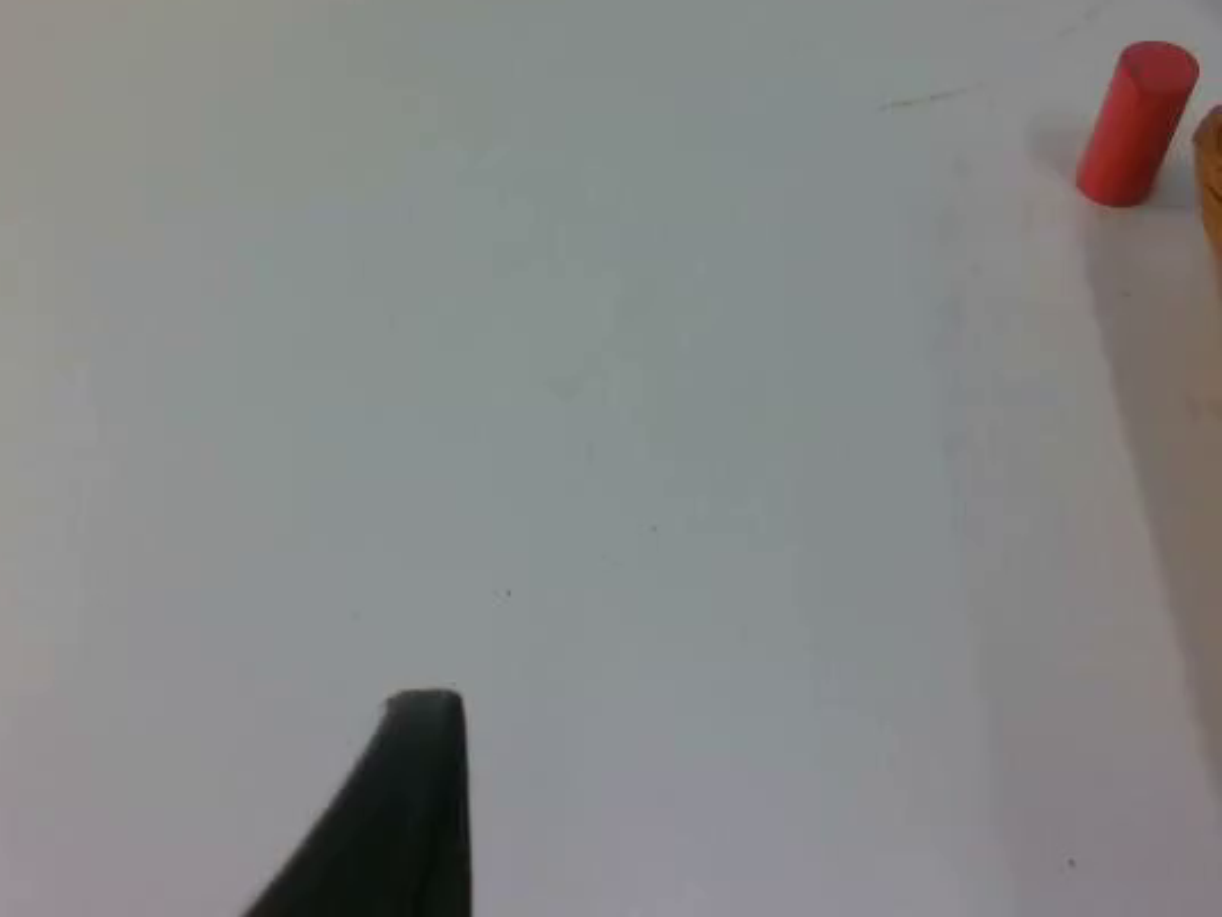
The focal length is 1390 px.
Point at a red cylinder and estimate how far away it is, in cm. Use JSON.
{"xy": [1136, 122], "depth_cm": 54.6}
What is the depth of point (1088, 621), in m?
0.449
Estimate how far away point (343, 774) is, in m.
0.427
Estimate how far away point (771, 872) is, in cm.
40.1
